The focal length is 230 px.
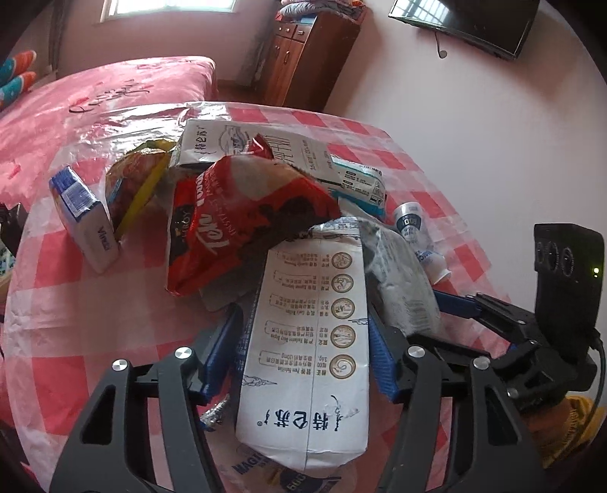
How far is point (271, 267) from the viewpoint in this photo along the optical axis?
112 millimetres

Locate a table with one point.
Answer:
[76, 322]

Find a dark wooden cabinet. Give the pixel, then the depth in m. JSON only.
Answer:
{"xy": [307, 57], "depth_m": 1.096}

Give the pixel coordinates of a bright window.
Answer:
(170, 5)

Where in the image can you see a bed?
[113, 87]

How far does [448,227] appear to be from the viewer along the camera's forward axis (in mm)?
301

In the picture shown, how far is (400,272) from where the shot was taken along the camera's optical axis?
0.136 meters

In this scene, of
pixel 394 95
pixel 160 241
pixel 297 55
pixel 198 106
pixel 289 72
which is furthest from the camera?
pixel 289 72

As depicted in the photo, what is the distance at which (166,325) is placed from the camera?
0.391 ft

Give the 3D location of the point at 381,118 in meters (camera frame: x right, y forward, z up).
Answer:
(0.416, 1.005, 0.660)

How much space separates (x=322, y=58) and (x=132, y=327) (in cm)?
163.4

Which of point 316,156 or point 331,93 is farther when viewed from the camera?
point 331,93

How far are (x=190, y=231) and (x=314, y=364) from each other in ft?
0.262

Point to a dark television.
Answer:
(466, 19)

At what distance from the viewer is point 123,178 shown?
0.391ft

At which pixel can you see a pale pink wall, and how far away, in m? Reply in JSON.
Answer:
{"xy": [455, 94], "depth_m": 0.611}

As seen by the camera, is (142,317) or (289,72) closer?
(142,317)

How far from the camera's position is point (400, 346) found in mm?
81

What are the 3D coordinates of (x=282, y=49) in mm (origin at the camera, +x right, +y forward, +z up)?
(-138, 1310, 1538)

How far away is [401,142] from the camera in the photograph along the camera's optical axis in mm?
925

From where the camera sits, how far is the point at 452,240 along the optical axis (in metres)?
0.285

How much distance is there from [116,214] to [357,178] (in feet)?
0.719

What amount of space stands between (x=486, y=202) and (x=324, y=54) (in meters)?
1.276
